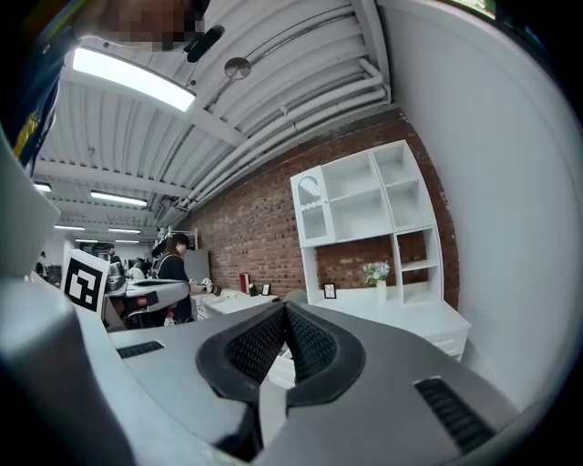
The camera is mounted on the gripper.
Which sits closer to the camera, pixel (260, 191) or pixel (279, 106), in this frame?
pixel (279, 106)
Work out how far pixel (178, 130) is from the camera's viewpoint.
roughly 1.25 m
I'd like the distance from the camera to pixel (281, 162).
roughly 1.68 m
Is pixel (281, 288) nearer to the camera than pixel (200, 276), or the other way round?
pixel (281, 288)
What's the camera's distance to pixel (269, 288)?
roughly 1.62 m
